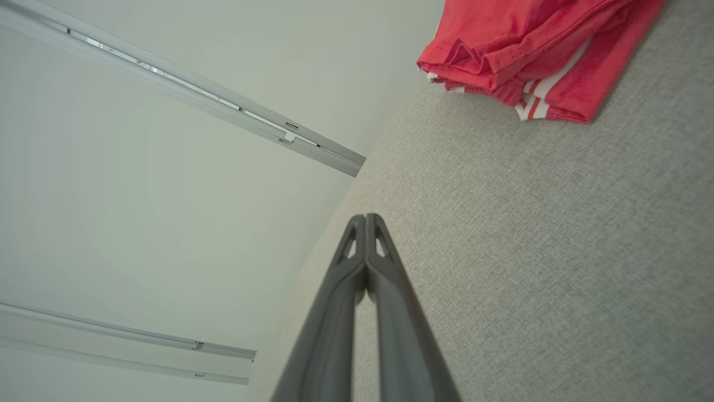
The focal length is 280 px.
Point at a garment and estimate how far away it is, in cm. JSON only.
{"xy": [535, 51], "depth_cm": 15.6}
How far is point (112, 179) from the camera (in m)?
0.752
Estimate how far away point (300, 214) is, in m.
0.901
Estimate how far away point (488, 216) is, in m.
0.202
